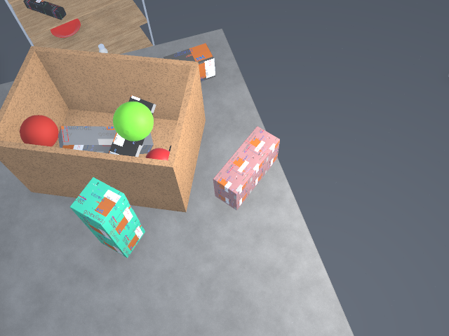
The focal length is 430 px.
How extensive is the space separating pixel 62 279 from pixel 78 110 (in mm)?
447

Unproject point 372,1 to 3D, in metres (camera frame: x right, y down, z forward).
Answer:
(0.866, -0.977, 2.538)

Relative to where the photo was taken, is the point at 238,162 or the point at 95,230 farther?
the point at 238,162

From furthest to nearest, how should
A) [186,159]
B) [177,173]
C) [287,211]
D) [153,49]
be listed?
[153,49]
[287,211]
[186,159]
[177,173]

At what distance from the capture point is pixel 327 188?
1976mm

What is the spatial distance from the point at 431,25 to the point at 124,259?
7.382ft

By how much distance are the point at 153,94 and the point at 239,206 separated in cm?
33.6

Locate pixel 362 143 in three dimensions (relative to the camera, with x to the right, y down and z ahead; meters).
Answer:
(0.660, -0.116, 2.082)

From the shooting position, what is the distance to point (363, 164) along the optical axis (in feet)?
6.660

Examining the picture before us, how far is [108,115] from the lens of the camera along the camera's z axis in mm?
1140

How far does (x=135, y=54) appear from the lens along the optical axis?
124.3cm

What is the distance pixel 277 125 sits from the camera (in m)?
2.148

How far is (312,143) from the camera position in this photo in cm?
209.2

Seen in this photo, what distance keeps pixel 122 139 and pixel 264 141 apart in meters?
0.313

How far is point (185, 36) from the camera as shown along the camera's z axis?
8.050 ft

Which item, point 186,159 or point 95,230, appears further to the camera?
point 186,159

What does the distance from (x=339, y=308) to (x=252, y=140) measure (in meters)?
0.403

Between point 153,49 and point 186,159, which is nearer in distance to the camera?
point 186,159

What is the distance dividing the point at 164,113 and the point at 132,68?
0.169m

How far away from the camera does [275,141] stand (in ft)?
3.224

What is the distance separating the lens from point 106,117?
3.733 ft

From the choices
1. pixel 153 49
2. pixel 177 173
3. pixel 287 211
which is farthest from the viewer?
pixel 153 49

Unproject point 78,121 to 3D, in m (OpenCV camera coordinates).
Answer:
(-0.380, -0.122, 1.134)
